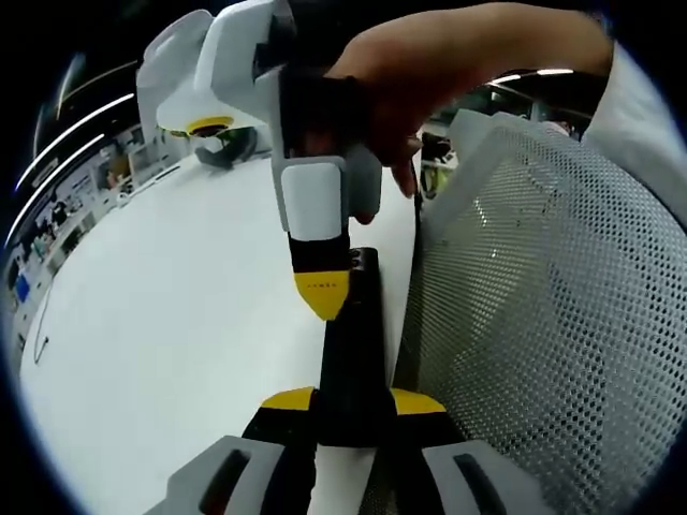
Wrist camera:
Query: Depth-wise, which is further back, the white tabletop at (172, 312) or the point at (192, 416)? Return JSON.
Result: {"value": "white tabletop at (172, 312)"}
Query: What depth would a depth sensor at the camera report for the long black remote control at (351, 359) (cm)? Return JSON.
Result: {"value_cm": 12.3}
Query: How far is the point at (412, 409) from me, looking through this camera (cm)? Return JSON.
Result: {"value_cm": 7.9}
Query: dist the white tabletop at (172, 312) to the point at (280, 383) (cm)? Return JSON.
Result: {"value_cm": 13.8}
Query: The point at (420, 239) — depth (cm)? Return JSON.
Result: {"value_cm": 22.8}
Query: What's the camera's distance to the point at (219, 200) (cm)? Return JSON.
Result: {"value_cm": 32.7}
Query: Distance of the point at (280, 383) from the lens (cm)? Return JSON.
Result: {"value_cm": 12.9}
